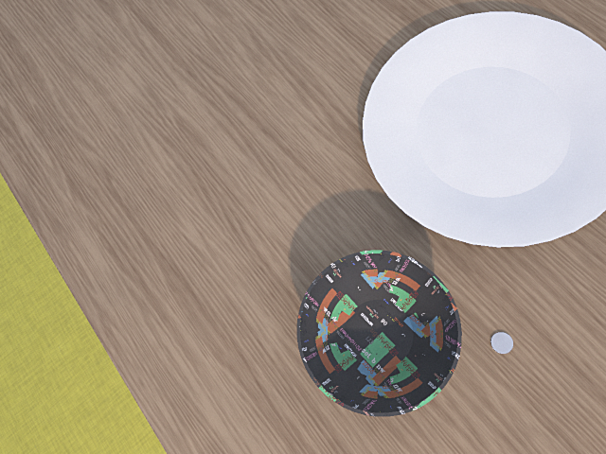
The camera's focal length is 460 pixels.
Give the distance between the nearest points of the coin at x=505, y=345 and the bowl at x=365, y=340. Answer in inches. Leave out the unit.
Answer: 1.9
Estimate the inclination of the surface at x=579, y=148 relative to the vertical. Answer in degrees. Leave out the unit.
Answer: 72
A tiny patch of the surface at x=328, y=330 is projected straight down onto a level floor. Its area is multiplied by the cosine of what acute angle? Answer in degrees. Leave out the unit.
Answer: 51
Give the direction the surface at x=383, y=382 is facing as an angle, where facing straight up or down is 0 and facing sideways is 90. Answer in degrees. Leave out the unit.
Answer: 50
